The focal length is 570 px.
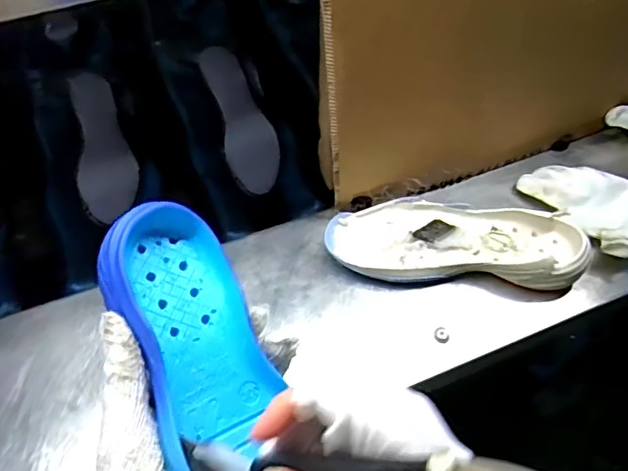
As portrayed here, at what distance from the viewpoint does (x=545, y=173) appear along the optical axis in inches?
27.69

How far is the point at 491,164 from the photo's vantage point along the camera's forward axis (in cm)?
73.2

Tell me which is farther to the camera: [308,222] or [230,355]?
[308,222]

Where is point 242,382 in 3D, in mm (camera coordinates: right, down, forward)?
(-45, 94, 370)

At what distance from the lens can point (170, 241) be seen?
1.255ft

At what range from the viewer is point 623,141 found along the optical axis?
773 mm

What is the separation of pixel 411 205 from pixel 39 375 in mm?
444

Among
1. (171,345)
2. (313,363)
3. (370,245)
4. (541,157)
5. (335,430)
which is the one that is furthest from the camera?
(541,157)

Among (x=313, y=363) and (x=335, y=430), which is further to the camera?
(x=313, y=363)

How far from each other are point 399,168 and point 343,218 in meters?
0.092

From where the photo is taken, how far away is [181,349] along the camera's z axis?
0.359m

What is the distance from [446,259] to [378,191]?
119 mm

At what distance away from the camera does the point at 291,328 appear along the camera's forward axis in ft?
2.013

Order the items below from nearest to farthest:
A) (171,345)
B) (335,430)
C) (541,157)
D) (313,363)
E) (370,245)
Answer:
(335,430) < (171,345) < (313,363) < (370,245) < (541,157)

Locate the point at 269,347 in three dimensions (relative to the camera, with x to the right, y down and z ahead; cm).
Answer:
(-2.9, 7.4, 38.1)

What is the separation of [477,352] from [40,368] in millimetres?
457

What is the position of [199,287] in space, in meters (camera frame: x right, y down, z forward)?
(-0.075, 0.034, 0.381)

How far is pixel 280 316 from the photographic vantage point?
62.1 centimetres

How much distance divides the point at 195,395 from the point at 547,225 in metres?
0.466

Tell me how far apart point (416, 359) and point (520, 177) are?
0.923 feet

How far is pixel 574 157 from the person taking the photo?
761 mm

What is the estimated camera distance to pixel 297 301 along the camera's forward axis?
63.6cm

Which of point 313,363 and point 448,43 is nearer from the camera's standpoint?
point 313,363
